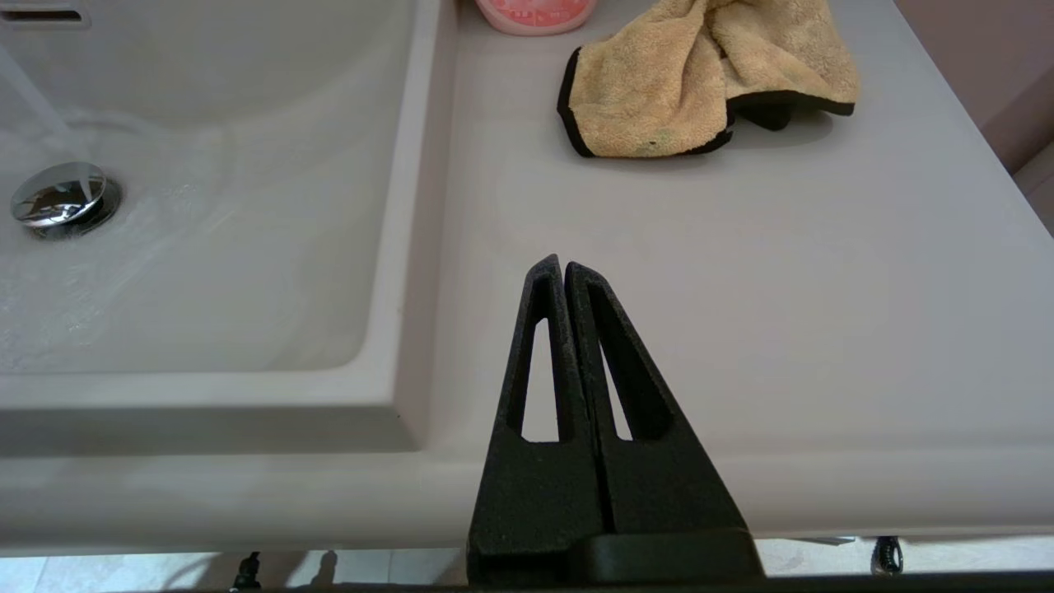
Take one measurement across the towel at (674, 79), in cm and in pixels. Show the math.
Actual size: about 18.4 cm
Edge pixels: (563, 79), (859, 79)
Size in pixels = 859 - 563 = 296 px
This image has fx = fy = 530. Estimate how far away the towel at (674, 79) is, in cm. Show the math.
Depth = focal length * actual size / size in pixels = 530 * 18.4 / 296 = 32.9 cm
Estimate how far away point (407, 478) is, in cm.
22.9
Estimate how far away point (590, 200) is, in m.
0.316
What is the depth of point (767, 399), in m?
0.248
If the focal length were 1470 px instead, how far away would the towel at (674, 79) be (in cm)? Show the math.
Depth = focal length * actual size / size in pixels = 1470 * 18.4 / 296 = 91.4 cm
